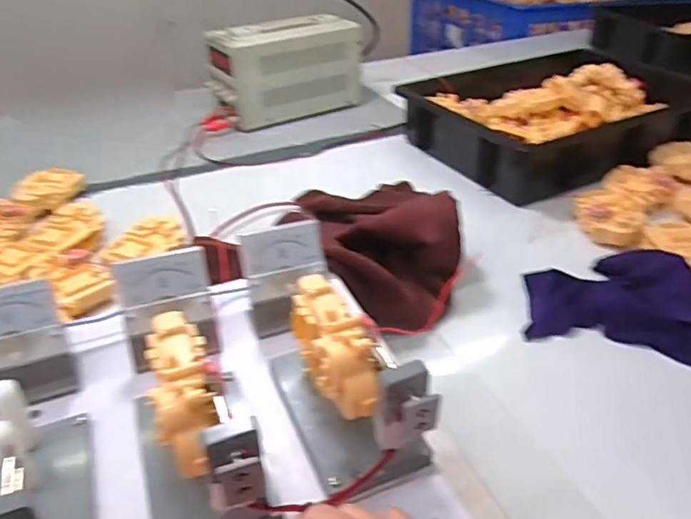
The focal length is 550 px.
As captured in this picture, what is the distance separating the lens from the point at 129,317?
38.6 cm

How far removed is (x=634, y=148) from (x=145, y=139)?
80.9cm

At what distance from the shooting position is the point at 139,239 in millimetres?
622

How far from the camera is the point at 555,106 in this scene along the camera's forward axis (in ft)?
2.931

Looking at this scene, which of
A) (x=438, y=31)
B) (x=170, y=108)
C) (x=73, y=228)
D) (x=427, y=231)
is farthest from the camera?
(x=438, y=31)

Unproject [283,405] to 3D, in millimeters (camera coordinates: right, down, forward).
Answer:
(-43, 101, 381)

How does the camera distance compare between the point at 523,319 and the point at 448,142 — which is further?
the point at 448,142

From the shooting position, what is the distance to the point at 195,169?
0.845 metres

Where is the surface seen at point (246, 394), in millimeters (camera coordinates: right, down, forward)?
(-69, 93, 383)

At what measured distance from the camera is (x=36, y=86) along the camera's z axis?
47.18 inches

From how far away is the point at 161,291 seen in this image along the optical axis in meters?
0.397

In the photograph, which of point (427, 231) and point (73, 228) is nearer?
point (427, 231)

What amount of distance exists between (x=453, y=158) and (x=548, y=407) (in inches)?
17.95

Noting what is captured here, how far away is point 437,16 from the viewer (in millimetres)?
1850

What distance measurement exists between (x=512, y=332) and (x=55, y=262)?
0.480 meters

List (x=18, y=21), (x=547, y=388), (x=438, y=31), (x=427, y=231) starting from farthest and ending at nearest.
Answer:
(x=438, y=31) → (x=18, y=21) → (x=427, y=231) → (x=547, y=388)

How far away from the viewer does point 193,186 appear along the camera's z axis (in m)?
0.793

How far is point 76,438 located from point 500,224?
53.1cm

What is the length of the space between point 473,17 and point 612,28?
1.689 ft

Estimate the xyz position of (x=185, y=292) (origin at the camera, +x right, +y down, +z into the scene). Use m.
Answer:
(-0.117, 0.024, 0.404)

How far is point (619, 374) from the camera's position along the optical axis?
50.1cm

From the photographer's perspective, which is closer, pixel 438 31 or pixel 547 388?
pixel 547 388

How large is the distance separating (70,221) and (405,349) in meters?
0.431
